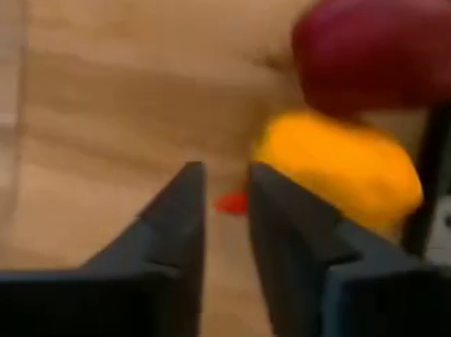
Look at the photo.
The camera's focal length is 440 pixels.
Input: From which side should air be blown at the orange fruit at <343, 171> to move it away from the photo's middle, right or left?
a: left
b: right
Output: a
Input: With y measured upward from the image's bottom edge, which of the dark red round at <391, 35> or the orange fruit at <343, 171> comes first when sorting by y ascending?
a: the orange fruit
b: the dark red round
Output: a
